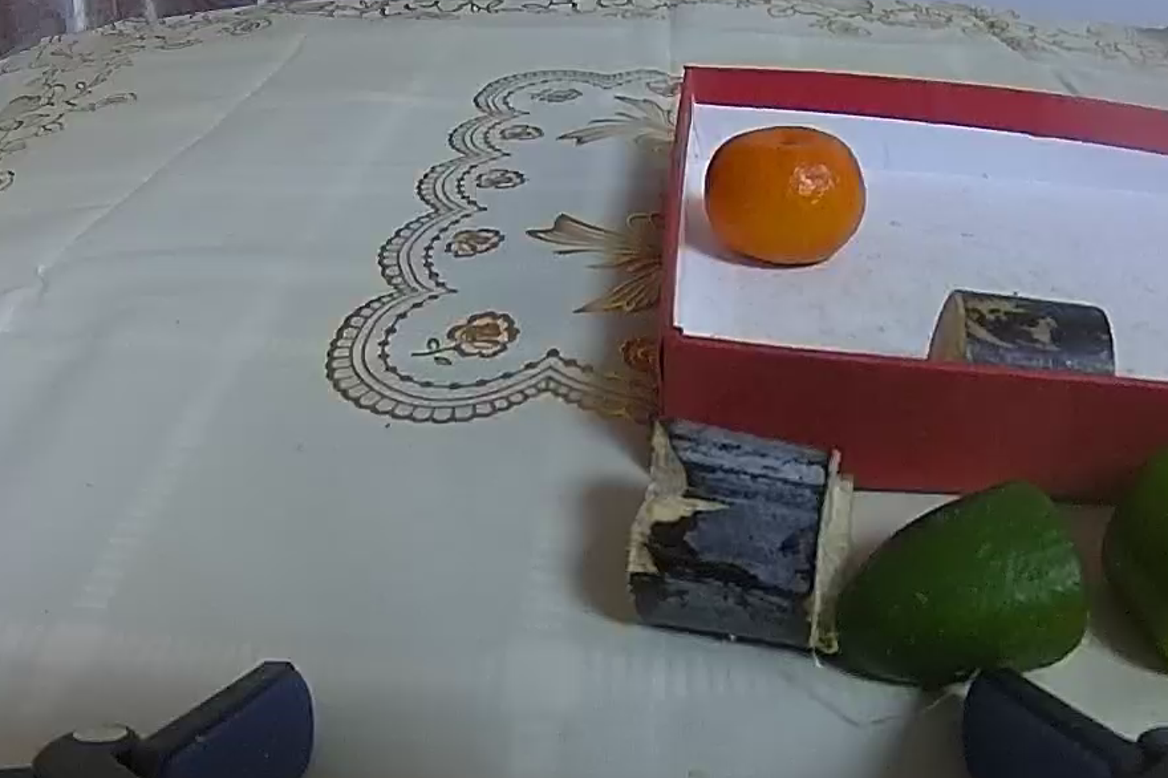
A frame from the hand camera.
For the orange seen at column 782, row 191, the stationary target, which direction must the cream embroidered cloth seen at column 185, row 353 be moved horizontally in the image?
Right
Is the orange seen at column 782, row 191 too wide to fit between gripper fingers that open to 0.06 metres? Reply YES or NO.
NO
With respect to the image's vertical axis, is the cream embroidered cloth seen at column 185, row 353 displaced down or up from the orange seen at column 782, row 191?
Down
